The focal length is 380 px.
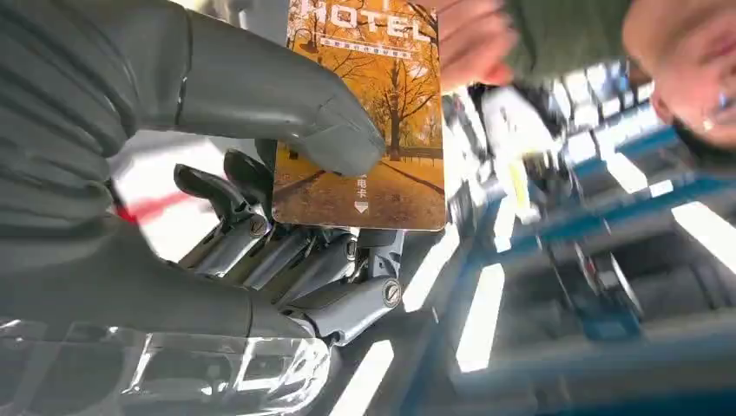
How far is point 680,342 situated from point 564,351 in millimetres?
534

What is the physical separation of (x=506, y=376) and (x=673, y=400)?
35.00 inches

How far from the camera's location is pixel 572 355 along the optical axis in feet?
6.869

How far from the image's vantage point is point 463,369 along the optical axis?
8.102ft

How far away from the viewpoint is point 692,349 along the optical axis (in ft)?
5.991

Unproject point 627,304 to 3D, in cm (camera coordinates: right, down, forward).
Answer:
(124.6, 45.0, 179.0)

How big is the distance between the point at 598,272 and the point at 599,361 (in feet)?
1.803

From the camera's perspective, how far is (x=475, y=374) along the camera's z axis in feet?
7.950

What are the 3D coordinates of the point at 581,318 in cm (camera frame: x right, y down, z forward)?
(110.2, 55.4, 192.2)

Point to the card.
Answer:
(373, 110)

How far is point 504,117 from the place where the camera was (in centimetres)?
176.9

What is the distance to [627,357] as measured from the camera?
6.465 ft

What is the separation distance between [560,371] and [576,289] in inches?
21.27

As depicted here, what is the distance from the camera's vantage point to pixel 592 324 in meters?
1.872

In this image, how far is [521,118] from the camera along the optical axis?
173.6 centimetres
